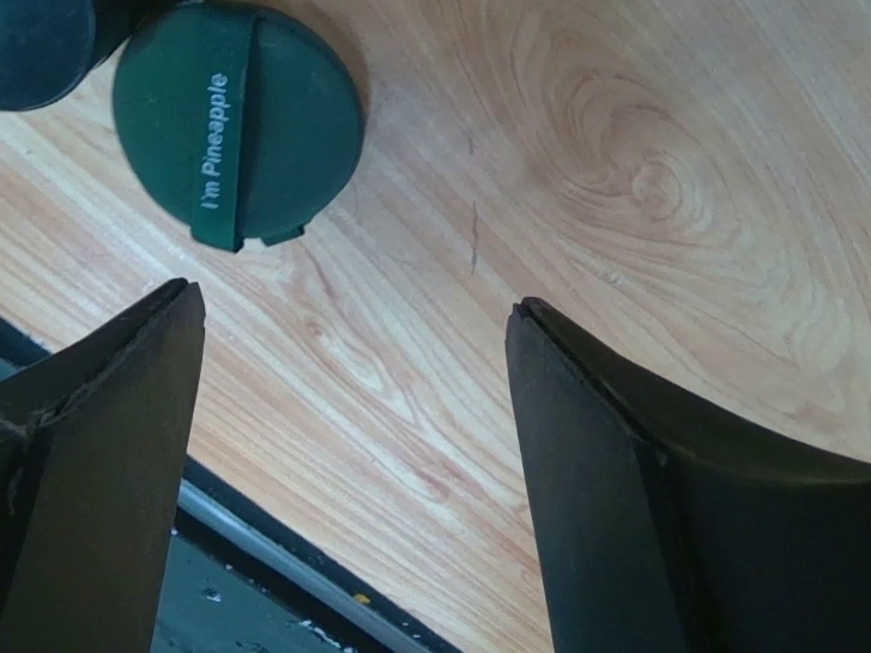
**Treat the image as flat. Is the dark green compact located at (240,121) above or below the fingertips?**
Above

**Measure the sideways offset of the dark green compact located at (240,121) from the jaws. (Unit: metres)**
Left 0.022 metres

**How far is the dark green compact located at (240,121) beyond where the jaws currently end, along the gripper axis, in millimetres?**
About 29 millimetres

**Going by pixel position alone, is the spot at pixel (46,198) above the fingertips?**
Yes

